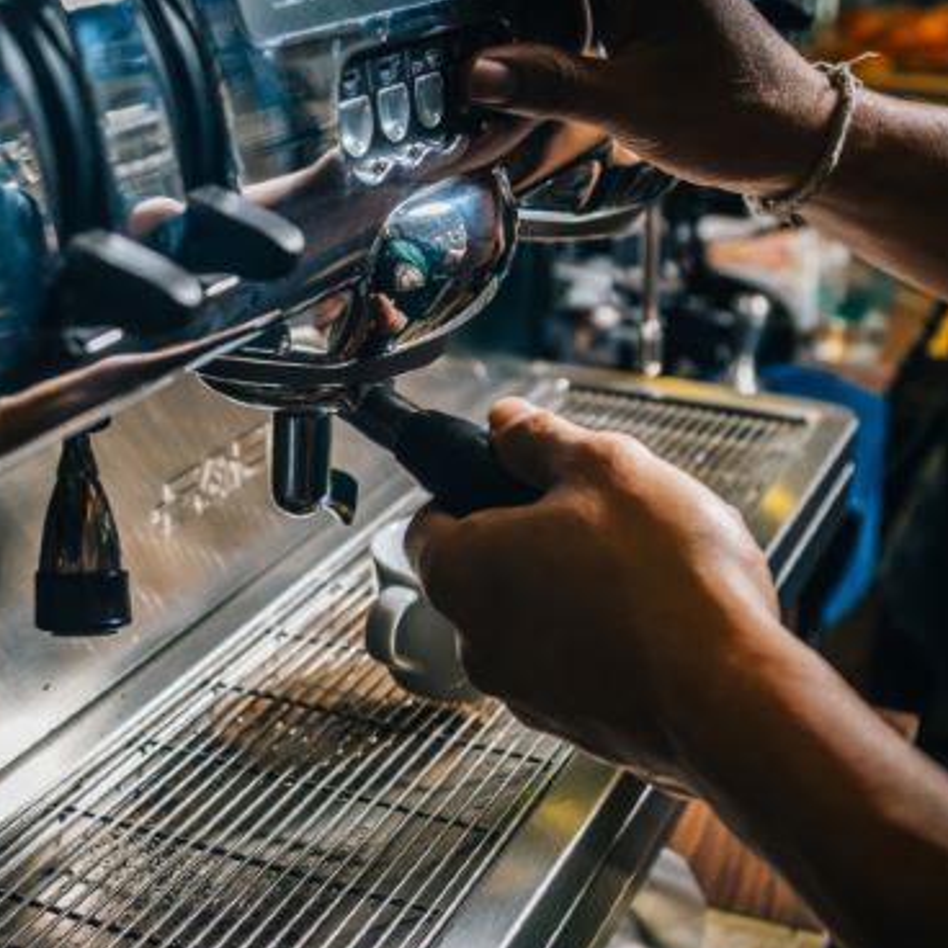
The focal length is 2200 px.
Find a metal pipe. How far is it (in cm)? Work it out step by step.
Position in the image: (650, 294)
Edge pixels: (650, 207), (650, 377)
Size in pixels = 377 - 207 = 170 px
Actual size: about 10.5 cm
Depth = focal length * actual size / size in pixels = 2200 * 10.5 / 170 = 135.9 cm
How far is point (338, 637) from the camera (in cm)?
109.1
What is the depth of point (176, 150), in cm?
70.7
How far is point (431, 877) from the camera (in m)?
0.901
